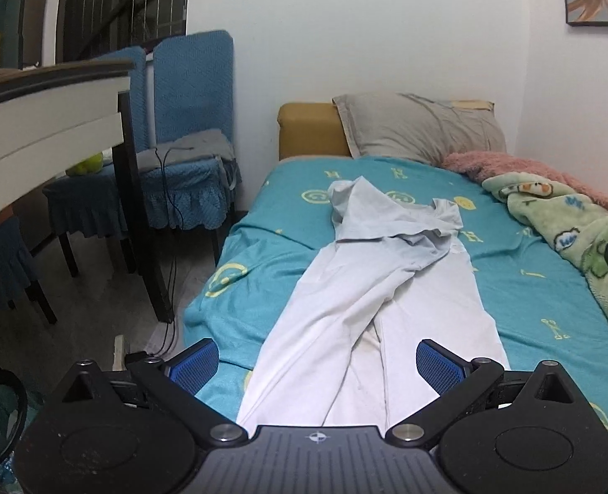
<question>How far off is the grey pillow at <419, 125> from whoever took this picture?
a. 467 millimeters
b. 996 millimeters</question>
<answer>b</answer>
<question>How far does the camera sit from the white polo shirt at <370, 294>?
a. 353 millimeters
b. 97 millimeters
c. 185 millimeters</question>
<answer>a</answer>
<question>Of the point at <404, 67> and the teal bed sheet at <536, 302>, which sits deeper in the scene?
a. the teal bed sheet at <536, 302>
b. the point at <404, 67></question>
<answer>b</answer>
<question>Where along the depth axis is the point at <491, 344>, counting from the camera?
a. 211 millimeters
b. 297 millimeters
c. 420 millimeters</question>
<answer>b</answer>
